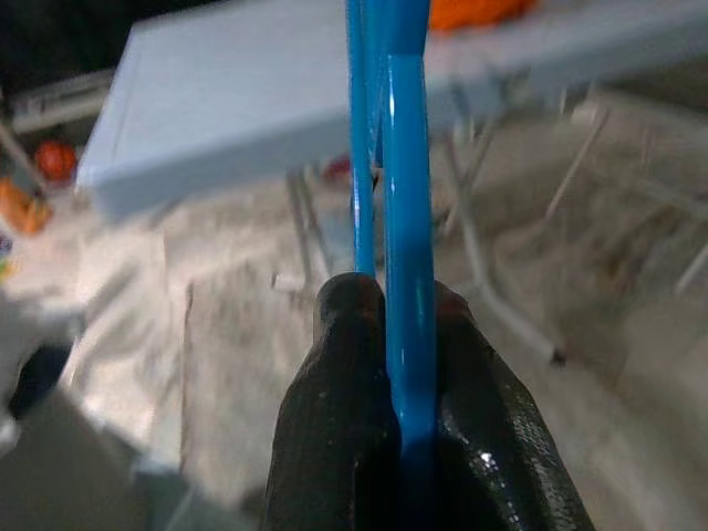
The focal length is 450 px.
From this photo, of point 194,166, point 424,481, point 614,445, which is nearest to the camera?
point 424,481

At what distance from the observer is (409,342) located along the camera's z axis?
61 millimetres

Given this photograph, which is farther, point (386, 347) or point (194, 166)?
point (194, 166)

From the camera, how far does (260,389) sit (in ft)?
3.42

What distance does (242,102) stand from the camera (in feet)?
1.36

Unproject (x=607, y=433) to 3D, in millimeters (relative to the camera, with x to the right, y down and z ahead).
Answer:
(464, 320, 854)

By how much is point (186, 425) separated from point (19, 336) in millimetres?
688

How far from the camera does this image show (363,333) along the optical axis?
6.9cm

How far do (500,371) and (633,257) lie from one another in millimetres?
1279

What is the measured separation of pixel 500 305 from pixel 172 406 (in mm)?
789

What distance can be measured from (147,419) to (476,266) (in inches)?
32.37

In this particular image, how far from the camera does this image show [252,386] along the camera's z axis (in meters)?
1.05

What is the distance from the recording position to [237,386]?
41.75 inches

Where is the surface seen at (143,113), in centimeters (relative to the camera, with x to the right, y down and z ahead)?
(-20.8, -14.3, 43.7)

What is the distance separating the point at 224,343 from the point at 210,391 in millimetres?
140

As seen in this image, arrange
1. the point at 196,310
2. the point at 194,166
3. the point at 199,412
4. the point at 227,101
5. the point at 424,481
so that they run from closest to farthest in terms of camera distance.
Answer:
the point at 424,481 < the point at 194,166 < the point at 227,101 < the point at 199,412 < the point at 196,310

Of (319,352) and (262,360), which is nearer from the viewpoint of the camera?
(319,352)

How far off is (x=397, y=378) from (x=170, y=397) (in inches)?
45.34

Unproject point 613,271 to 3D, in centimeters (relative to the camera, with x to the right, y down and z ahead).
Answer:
(62.7, 2.3, 112.8)

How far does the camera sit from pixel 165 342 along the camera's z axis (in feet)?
3.98

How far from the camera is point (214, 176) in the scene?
1.152 feet

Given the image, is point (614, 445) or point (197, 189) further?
point (614, 445)

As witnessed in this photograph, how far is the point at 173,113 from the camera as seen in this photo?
1.380ft
